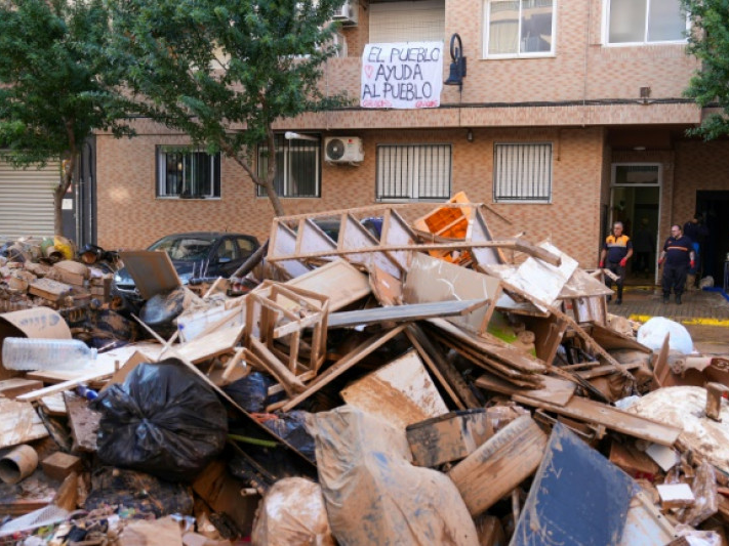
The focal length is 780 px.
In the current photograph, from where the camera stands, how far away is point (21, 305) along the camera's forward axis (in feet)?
42.5

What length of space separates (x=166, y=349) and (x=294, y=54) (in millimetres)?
9815

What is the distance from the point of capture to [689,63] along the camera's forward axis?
50.5ft

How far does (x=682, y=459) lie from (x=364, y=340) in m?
2.42

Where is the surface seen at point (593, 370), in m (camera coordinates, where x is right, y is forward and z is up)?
(1.98, 6.69, -0.84)

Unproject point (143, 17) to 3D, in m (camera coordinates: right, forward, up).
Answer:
(-3.89, 13.96, 4.49)

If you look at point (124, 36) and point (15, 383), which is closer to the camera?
point (15, 383)

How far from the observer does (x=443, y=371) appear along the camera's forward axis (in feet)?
19.1

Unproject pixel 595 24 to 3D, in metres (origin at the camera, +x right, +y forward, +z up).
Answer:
(4.78, 15.99, 5.16)

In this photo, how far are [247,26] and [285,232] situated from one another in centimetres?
702

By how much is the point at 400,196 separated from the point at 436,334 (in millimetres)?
12160

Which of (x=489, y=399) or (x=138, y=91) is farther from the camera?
(x=138, y=91)

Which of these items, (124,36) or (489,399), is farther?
(124,36)

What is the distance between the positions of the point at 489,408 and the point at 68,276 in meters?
11.6

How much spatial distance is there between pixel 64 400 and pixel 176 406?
3.86 ft

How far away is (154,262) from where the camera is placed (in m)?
8.28

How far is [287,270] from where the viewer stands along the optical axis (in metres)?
8.04

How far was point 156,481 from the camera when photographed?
4.65 meters

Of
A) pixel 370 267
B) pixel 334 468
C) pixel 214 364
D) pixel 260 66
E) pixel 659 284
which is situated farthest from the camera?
pixel 659 284

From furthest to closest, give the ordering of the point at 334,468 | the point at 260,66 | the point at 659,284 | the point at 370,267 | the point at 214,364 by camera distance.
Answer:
the point at 659,284, the point at 260,66, the point at 370,267, the point at 214,364, the point at 334,468

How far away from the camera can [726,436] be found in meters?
5.02

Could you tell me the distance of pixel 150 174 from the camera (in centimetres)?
1983

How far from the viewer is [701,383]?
22.6ft
